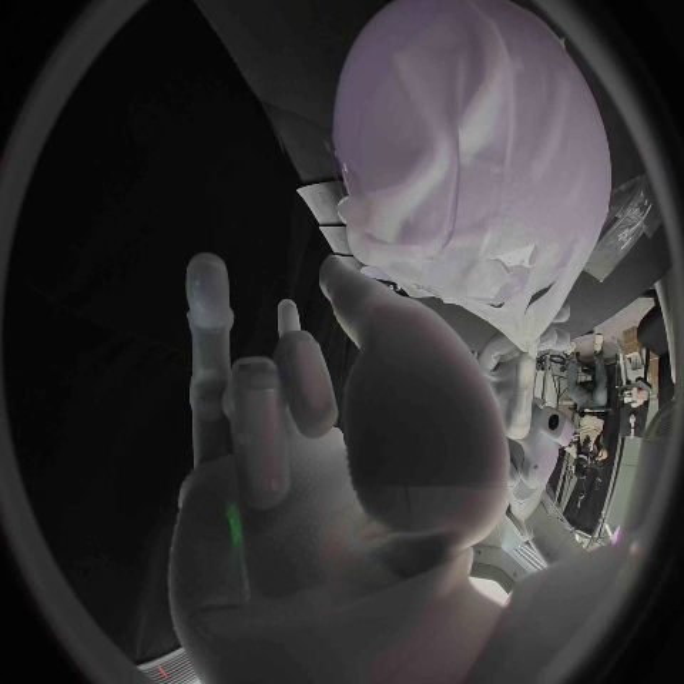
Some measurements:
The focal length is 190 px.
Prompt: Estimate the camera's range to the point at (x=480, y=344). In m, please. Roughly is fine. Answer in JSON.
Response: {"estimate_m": 0.48}

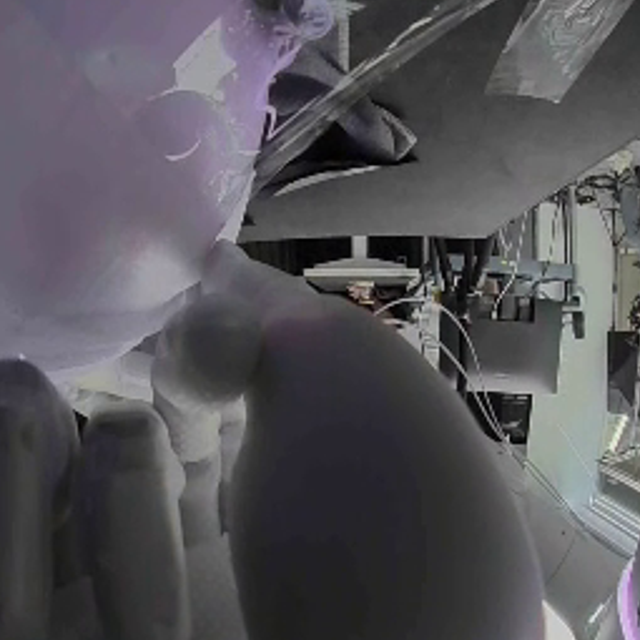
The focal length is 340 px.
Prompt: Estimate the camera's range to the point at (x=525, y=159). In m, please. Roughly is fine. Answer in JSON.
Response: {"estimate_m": 0.30}

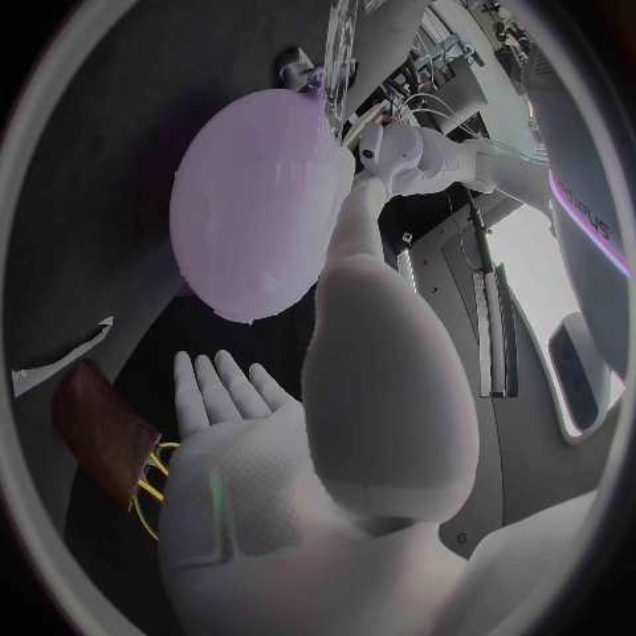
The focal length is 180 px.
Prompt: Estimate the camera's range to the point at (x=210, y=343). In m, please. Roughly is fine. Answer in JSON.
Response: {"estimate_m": 0.56}

